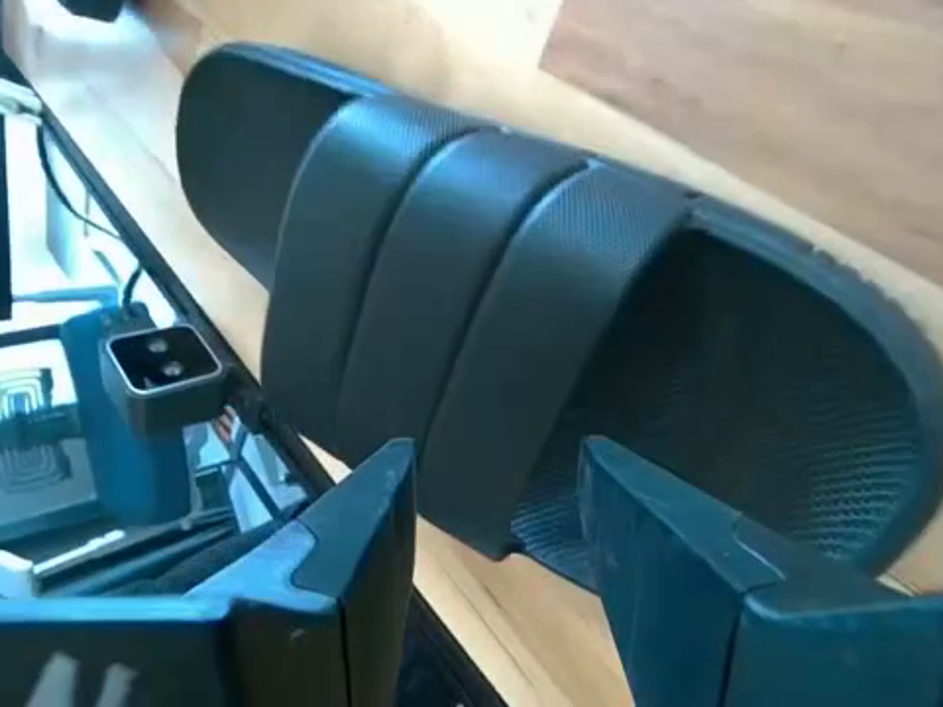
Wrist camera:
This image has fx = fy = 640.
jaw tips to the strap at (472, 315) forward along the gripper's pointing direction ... 3.6 centimeters
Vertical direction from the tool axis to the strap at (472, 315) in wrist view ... Up
